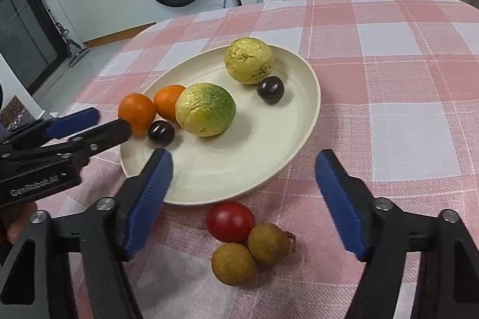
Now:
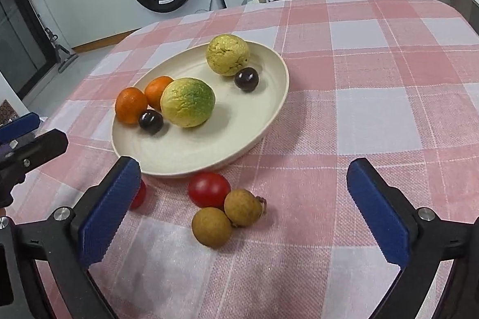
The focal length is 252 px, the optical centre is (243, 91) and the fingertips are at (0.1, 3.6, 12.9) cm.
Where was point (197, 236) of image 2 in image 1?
[217, 274]
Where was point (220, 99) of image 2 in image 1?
[241, 110]
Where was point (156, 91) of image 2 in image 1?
[166, 100]
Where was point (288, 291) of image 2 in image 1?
out of view
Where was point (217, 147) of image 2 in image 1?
[239, 170]
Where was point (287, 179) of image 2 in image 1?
[317, 209]
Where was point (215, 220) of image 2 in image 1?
[237, 257]
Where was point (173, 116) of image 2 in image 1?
[189, 125]
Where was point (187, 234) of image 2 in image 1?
[205, 267]
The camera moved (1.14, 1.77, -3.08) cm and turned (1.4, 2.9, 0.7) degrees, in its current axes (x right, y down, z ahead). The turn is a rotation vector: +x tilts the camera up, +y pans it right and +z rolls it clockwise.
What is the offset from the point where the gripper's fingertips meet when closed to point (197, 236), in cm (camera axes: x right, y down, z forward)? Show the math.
Match in image 1: (217, 274)
Lens distortion: too large to triangulate
Estimated depth ≈ 15.6 cm
Right of the camera ≈ -3.3 cm
Down from the camera ≈ 10.4 cm
From the fingertips = (right, down, depth) - fingertips = (-3.3, 10.4, 15.6) - (0.1, 3.6, 12.9) = (-3.4, 6.8, 2.7) cm
Would closing now pinch that exact spot? no
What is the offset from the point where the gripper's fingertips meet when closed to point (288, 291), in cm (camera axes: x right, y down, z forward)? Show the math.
Match in image 1: out of view, so can't triangulate
Estimated depth ≈ 12.6 cm
Right of the camera ≈ 3.0 cm
Down from the camera ≈ 13.3 cm
From the fingertips = (right, down, depth) - fingertips = (3.0, 13.3, 12.6) - (0.1, 3.6, 12.9) = (2.9, 9.7, -0.3) cm
Would closing now pinch that exact spot? no
